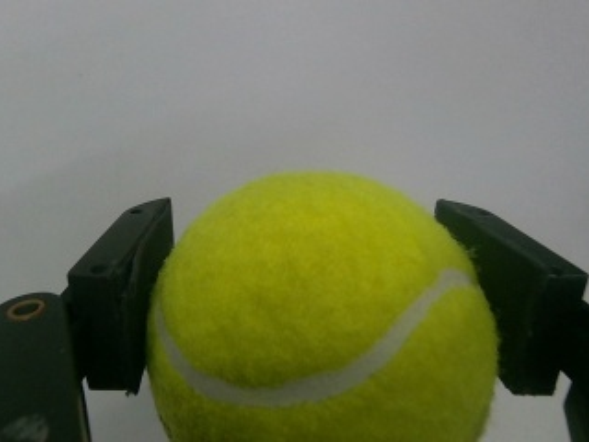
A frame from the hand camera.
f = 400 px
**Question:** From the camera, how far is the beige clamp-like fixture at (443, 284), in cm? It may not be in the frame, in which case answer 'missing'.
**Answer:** missing

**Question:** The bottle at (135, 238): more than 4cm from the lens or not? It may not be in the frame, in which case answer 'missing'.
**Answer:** missing

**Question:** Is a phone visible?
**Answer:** No

